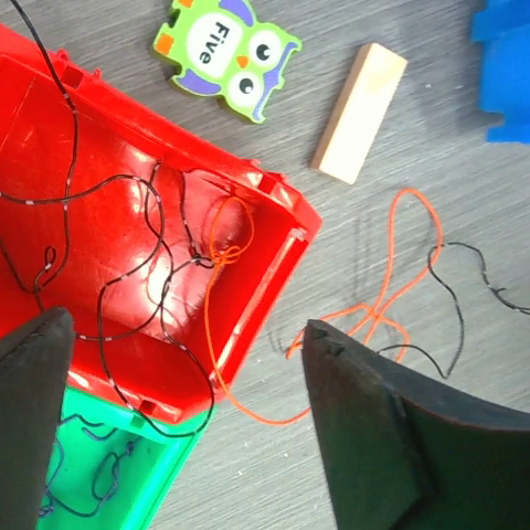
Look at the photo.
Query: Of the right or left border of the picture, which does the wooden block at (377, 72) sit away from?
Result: left
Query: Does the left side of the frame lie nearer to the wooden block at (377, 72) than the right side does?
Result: no
